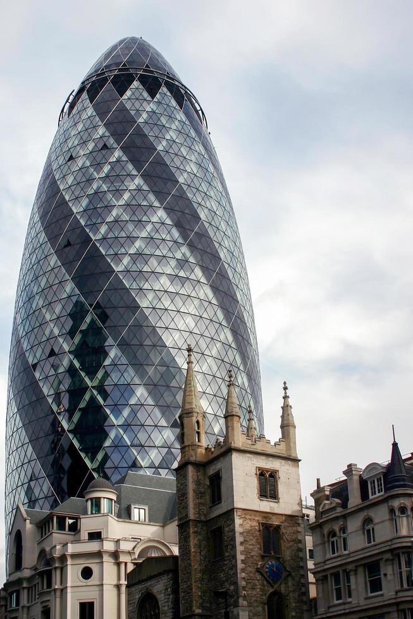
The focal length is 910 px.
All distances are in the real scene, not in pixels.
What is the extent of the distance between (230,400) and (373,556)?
1317cm

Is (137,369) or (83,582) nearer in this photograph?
(83,582)

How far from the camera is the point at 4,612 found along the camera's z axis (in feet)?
199

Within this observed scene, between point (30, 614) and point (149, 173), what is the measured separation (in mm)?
37252

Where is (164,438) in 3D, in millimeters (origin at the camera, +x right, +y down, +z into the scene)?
(-3136, 9525, 67625)

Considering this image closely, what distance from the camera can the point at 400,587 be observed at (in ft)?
116

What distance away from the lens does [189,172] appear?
79875 millimetres

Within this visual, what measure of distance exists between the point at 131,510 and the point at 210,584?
49.8 feet

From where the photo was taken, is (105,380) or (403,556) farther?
(105,380)

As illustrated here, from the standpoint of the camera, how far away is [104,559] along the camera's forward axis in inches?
2073

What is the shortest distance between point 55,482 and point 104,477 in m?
4.13

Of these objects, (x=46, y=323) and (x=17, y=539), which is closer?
(x=17, y=539)

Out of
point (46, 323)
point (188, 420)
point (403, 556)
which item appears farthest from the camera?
point (46, 323)

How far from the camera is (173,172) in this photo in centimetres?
7856

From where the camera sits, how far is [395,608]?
35.5m

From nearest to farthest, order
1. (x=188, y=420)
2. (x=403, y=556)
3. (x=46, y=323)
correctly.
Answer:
(x=403, y=556), (x=188, y=420), (x=46, y=323)

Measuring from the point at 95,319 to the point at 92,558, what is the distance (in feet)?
73.0

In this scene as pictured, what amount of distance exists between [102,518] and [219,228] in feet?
106

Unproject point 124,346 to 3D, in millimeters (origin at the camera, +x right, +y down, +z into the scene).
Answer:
(-6217, 2819, 69625)

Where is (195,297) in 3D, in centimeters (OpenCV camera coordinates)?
(-92, -95, 7400)

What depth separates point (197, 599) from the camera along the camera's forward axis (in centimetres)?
4244

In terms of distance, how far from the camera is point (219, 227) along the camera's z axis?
79562mm

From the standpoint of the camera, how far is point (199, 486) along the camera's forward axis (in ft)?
149
